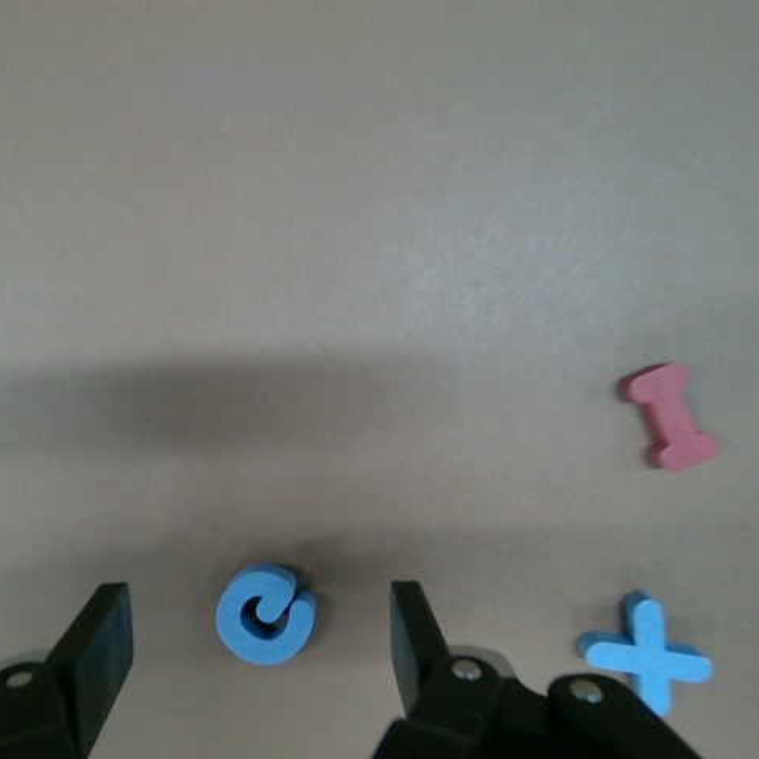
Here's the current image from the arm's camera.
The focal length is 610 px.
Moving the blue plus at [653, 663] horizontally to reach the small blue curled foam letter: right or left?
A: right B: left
B
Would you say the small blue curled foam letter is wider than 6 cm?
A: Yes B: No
B
